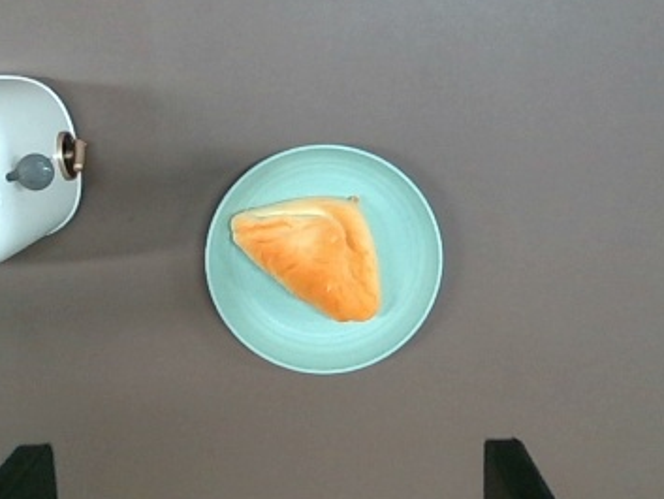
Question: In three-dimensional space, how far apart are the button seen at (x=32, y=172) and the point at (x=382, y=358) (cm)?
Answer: 34.3 cm.

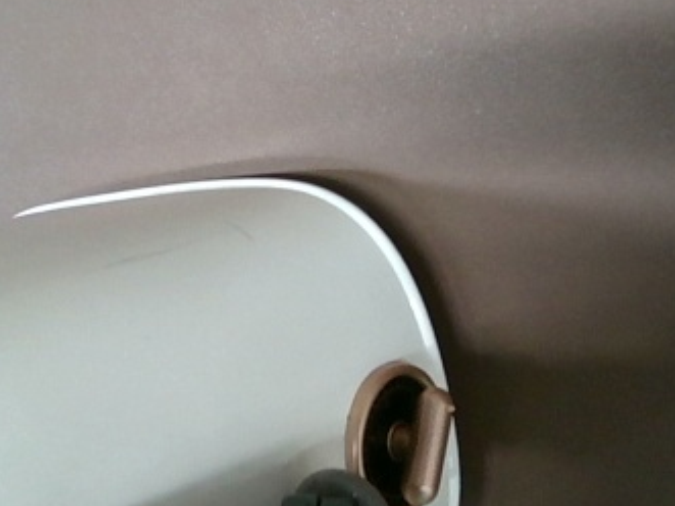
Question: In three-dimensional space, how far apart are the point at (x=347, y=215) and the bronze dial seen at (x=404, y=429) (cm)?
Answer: 6.1 cm.

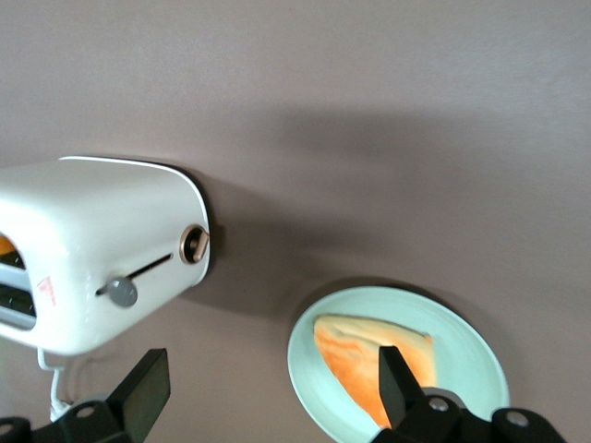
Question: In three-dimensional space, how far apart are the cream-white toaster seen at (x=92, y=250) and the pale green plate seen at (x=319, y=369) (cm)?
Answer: 25.2 cm.

